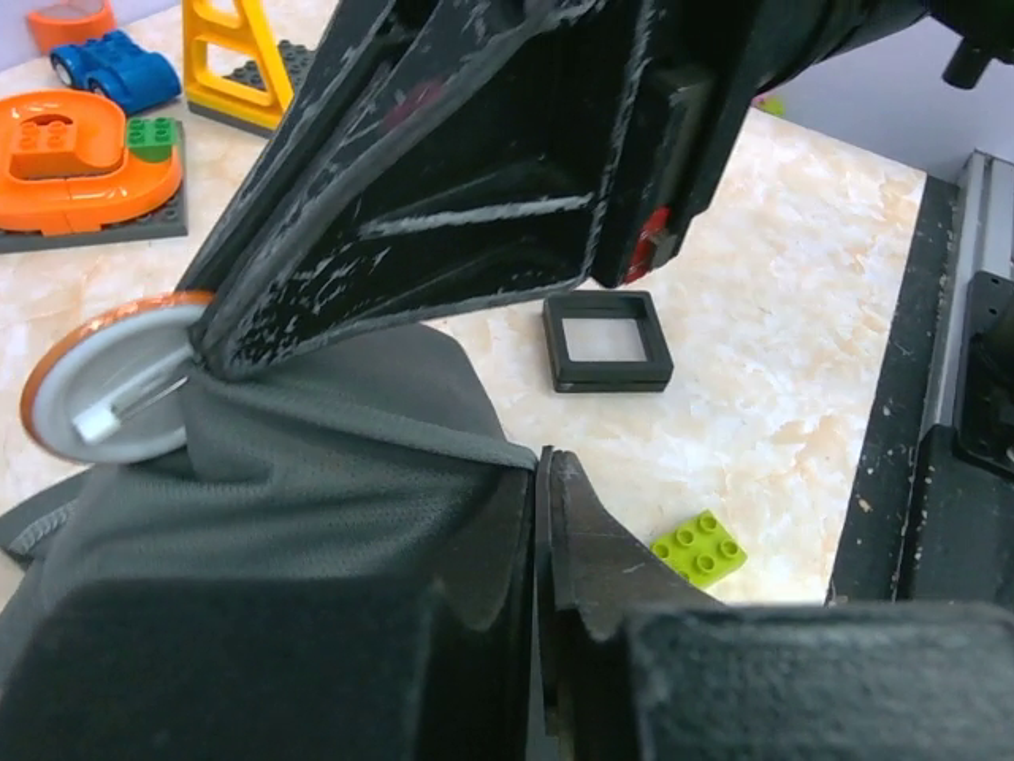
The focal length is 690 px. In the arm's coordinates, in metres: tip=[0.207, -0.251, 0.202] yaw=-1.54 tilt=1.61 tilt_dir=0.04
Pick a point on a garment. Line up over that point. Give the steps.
Garment: at (341, 460)
Spot straight below the gripper: (501, 724)
Offset right in the picture ≈ -0.041 m
Offset up in the picture ≈ -0.009 m, ignoring height (the point only appears above the landing spot because of the viewpoint)
Picture right, in the arm's axes = (cos(yaw), sin(yaw)) = (cos(-1.54), sin(-1.54)) = (0.031, -1.000)
Picture up, in the arm's axes = (-sin(yaw), cos(yaw)) = (1.000, 0.031)
Move = offset right * picture right + offset up * picture up = -0.041 * (0.031, -1.000) + (-0.009) * (1.000, 0.031) = (-0.010, 0.041) m
New position = tip + move = (0.207, -0.251) + (-0.010, 0.041) = (0.197, -0.210) m
Distance to move = sqrt((-0.010)^2 + 0.041^2) = 0.042 m
Already lined up (within 0.02 m)? 0.042 >= 0.02, so no
